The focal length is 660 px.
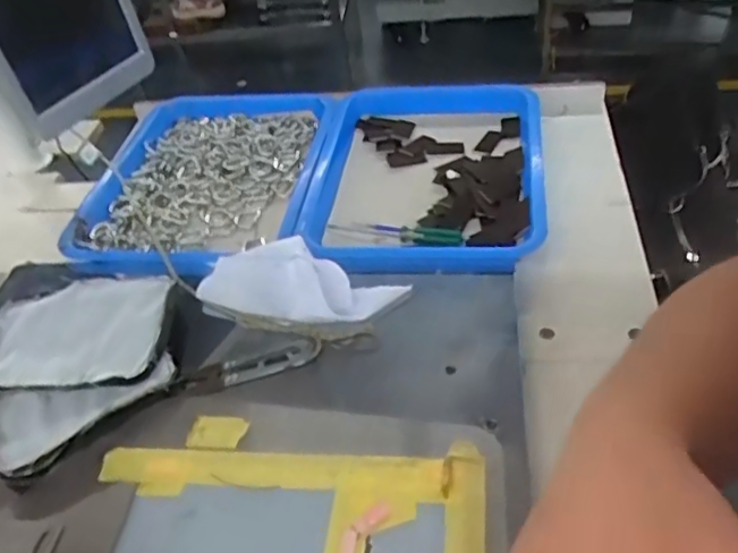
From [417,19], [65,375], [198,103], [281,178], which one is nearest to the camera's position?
[65,375]

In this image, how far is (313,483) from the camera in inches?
16.99

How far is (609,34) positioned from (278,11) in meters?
1.27

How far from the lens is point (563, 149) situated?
0.72 m

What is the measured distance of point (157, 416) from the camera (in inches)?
18.87

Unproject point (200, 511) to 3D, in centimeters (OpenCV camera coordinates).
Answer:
(-10.6, 14.9, 42.8)

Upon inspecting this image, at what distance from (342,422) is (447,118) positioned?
40.4 cm

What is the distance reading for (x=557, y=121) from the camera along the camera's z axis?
0.72m

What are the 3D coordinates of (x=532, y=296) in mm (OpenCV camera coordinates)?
(134, 16, 539)

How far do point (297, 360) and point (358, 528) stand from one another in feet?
0.47

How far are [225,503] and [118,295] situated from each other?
0.691 ft

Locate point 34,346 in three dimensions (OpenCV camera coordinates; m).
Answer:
(-0.253, 0.053, 0.520)

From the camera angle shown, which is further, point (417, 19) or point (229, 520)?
point (417, 19)

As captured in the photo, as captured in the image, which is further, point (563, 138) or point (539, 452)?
point (563, 138)

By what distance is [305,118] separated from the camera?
76.0cm

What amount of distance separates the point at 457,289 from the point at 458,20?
7.072 ft

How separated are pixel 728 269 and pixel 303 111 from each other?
1.666 feet

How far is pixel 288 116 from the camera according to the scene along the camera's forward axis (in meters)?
0.77

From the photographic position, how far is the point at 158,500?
1.439 ft

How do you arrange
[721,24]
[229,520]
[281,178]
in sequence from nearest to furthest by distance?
[229,520]
[281,178]
[721,24]

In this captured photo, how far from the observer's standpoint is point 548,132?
0.72m

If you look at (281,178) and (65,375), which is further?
(281,178)

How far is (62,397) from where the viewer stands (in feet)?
1.61
